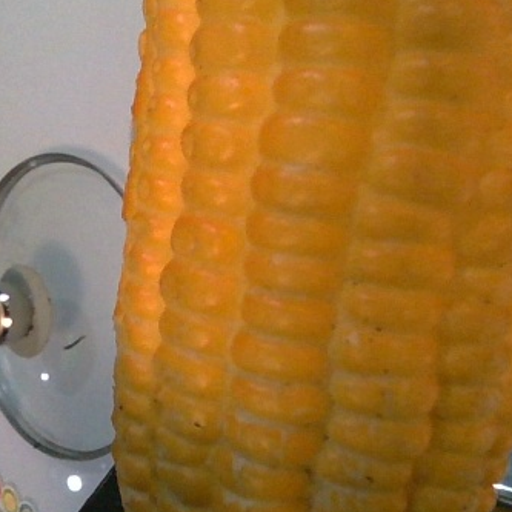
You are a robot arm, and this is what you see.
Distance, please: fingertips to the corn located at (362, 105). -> Measured at the fingertips, my distance to the corn located at (362, 105) is 6.1 cm.
